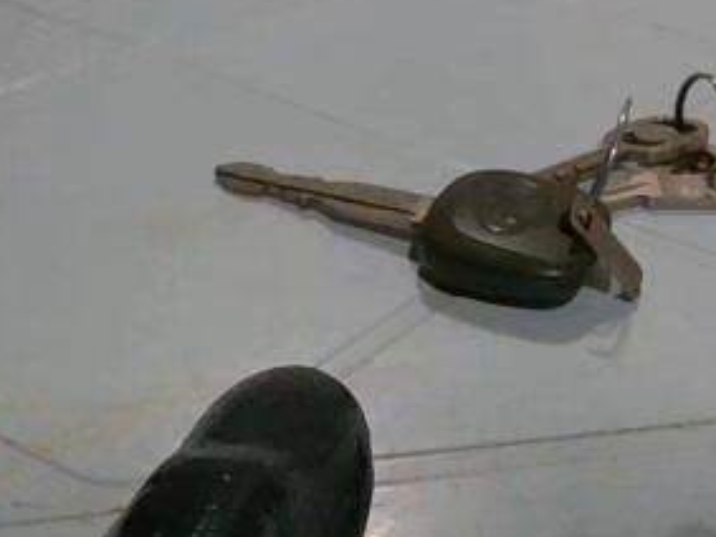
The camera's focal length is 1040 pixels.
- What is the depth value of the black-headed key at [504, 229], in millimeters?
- About 191 millimeters.
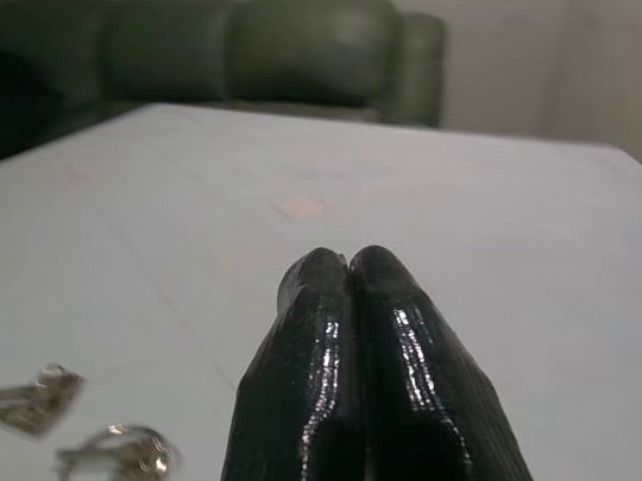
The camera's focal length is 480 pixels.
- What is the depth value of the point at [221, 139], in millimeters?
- About 801 millimeters.
